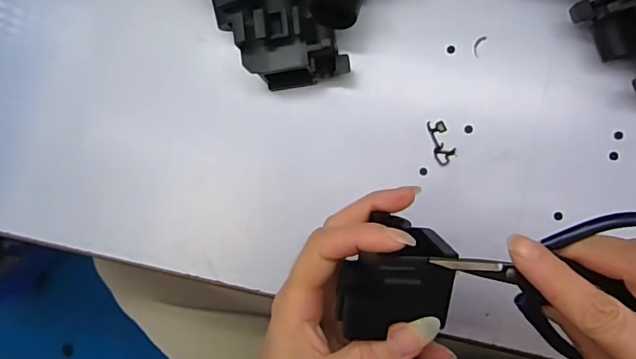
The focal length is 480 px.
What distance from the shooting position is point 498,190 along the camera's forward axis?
0.309 meters

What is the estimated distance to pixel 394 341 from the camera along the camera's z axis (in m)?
0.211

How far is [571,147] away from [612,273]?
0.427ft

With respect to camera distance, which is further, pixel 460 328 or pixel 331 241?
pixel 460 328

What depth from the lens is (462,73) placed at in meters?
0.316

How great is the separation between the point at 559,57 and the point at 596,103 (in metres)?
0.037

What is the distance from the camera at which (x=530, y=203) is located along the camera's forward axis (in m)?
0.306

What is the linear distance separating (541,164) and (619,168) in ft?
0.148

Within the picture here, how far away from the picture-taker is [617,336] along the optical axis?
0.182 meters

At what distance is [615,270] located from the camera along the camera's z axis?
19.3 cm

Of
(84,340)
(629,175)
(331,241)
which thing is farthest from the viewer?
(84,340)

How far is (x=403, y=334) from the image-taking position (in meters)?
0.210

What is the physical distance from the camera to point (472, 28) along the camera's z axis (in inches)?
12.42

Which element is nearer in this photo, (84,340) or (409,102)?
(409,102)

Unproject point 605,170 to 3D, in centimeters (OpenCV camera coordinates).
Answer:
(17.9, -0.6, 29.9)

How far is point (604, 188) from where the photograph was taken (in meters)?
0.300

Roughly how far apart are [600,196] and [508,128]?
70 millimetres

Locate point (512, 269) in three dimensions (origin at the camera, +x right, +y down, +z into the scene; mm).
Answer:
(85, 39, 209)

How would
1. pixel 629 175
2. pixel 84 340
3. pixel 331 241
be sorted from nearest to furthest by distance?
pixel 331 241 < pixel 629 175 < pixel 84 340

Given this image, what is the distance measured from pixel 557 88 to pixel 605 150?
0.048 meters

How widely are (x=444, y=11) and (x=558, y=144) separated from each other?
0.372 ft

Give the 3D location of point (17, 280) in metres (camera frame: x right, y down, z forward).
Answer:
(-0.667, 0.224, 1.067)

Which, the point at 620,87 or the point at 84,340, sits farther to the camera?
the point at 84,340
